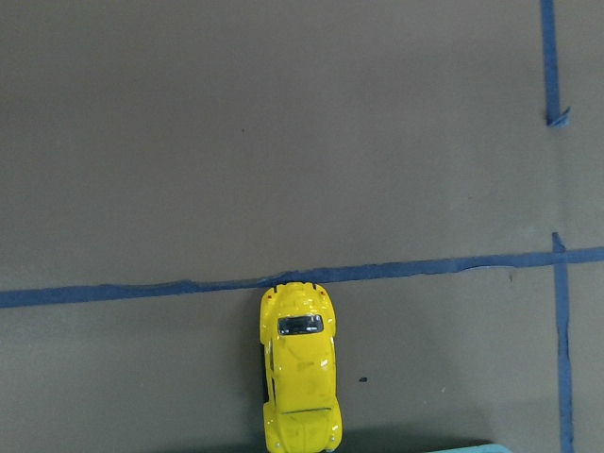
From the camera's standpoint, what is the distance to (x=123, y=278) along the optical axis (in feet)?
0.89

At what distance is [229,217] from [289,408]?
12.0cm

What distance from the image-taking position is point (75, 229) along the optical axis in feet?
0.88

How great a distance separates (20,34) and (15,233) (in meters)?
0.12

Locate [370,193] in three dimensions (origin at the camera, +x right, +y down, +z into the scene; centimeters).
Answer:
(4.5, -2.1, 29.0)

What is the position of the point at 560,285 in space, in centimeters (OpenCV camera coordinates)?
(18.2, 4.3, 30.9)

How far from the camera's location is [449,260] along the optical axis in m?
0.30

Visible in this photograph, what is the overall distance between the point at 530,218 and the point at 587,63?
118 millimetres

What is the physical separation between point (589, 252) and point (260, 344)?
0.790ft

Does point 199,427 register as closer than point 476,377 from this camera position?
Yes

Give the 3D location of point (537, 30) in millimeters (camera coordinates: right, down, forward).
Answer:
(163, -135, 303)

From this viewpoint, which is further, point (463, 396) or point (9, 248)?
point (463, 396)

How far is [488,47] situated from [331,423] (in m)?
0.27

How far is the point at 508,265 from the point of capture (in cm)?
30.4

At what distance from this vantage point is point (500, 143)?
301 millimetres

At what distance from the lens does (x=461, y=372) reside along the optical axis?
11.85 inches

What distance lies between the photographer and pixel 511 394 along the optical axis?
12.06 inches

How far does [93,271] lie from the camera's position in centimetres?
26.9

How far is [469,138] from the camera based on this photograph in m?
0.30

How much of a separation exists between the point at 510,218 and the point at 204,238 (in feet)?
0.68
